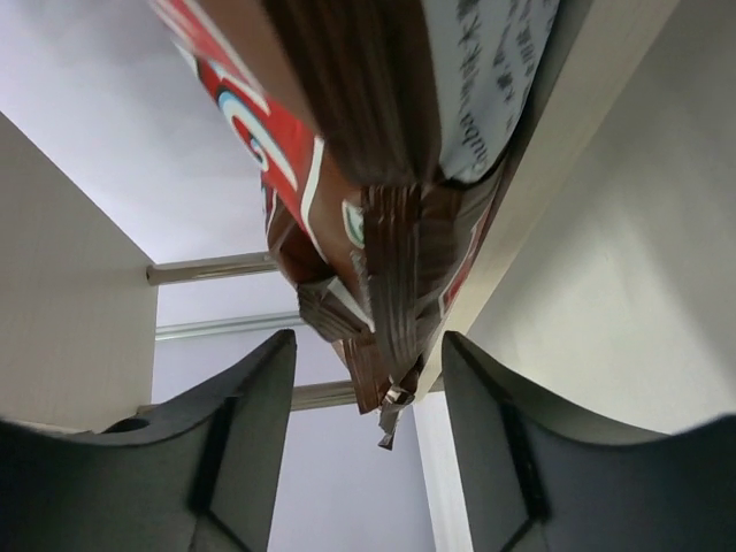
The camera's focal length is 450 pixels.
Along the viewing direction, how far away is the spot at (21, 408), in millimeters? Approximately 294 mm
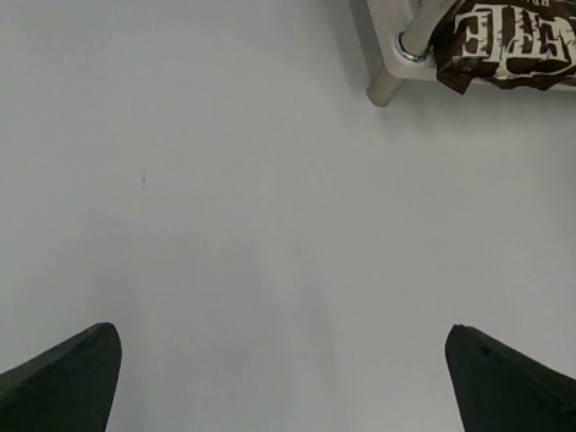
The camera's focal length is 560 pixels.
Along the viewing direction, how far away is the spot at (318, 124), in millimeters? Approximately 492 mm
